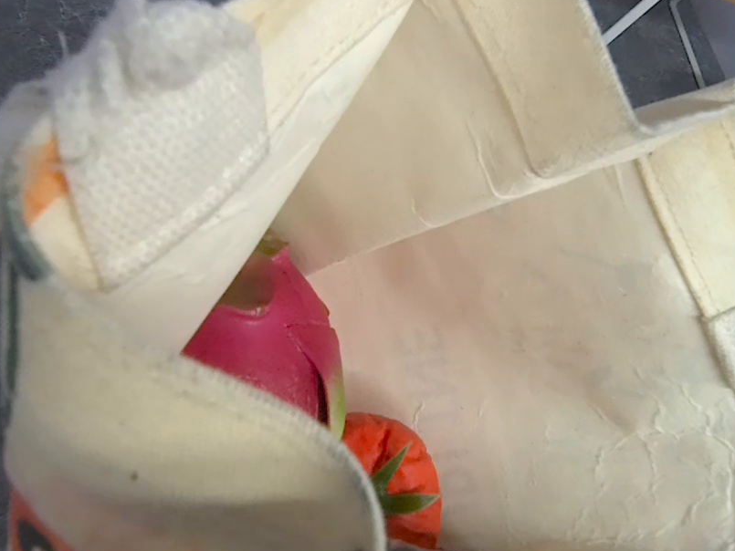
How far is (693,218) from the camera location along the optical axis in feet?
0.74

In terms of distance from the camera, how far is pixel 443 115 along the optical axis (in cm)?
18.2

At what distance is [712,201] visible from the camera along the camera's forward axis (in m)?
0.22

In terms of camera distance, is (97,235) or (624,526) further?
(624,526)

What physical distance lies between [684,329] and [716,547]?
8.7 centimetres

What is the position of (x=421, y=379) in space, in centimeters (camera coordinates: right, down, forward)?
(3.0, 5.3, 34.4)

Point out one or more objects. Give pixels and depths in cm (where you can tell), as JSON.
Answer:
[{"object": "orange-red fruit", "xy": [391, 470], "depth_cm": 30.2}, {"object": "pink dragon fruit", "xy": [264, 327]}]

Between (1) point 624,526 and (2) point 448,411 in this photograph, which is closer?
(1) point 624,526

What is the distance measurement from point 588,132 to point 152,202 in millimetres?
125

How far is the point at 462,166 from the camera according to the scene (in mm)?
188

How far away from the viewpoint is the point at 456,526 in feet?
1.11

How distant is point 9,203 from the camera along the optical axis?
7.5 cm

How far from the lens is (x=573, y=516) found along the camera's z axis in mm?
306

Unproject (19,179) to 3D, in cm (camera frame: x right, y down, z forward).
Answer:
(-4.3, -1.1, 7.5)

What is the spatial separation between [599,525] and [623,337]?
89 mm

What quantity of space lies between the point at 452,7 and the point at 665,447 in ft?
0.69

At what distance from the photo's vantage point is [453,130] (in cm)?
18.3
